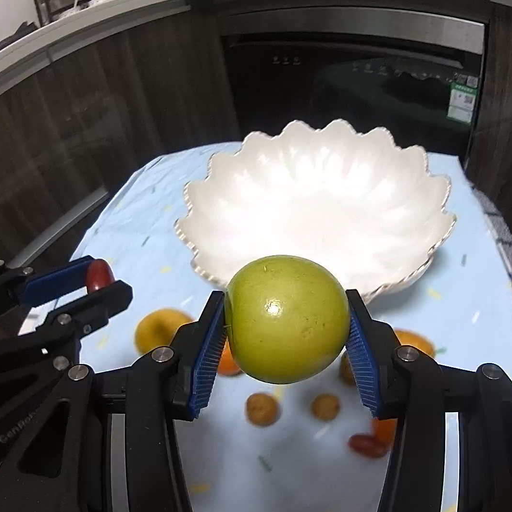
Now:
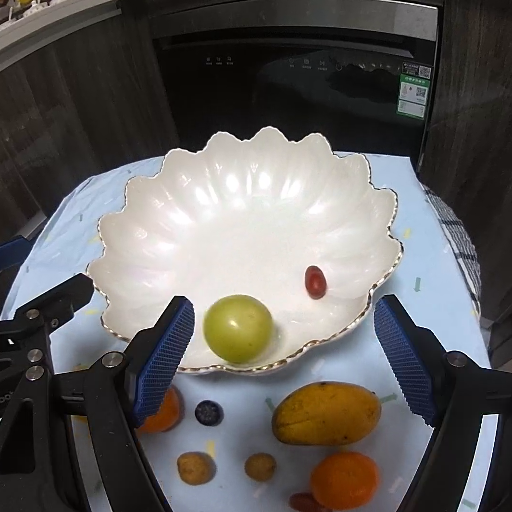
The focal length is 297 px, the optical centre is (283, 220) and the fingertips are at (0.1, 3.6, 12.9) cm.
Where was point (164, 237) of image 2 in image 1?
[243, 207]
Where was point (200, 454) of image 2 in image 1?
[268, 395]
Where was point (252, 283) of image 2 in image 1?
[320, 249]
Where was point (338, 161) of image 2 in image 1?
[399, 152]
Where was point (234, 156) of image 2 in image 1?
[308, 142]
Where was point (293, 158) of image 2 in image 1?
[360, 148]
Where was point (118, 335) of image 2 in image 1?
[210, 276]
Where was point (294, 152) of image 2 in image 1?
[361, 143]
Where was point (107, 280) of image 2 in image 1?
[195, 235]
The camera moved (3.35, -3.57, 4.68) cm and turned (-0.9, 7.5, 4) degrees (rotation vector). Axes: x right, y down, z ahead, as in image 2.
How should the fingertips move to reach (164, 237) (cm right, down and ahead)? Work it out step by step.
In image 1: (243, 207)
Lens distortion: too large to triangulate
Depth by eye ≈ 31.5 cm
Right of the camera ≈ -13.5 cm
Down from the camera ≈ 1.9 cm
Offset = (right, down, depth) - fingertips = (-13.5, 1.9, 31.5) - (0.1, 3.6, 12.9) = (-13.6, -1.7, 18.6) cm
Would the fingertips close on that exact spot? no
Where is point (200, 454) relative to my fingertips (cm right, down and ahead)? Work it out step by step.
In image 1: (268, 395)
Lens distortion: too large to triangulate
Depth by eye ≈ 16.1 cm
Right of the camera ≈ -6.1 cm
Down from the camera ≈ 17.2 cm
Offset = (right, down, depth) - fingertips = (-6.1, 17.2, 16.1) - (0.1, 3.6, 12.9) = (-6.2, 13.6, 3.2) cm
Would the fingertips close on that exact spot? no
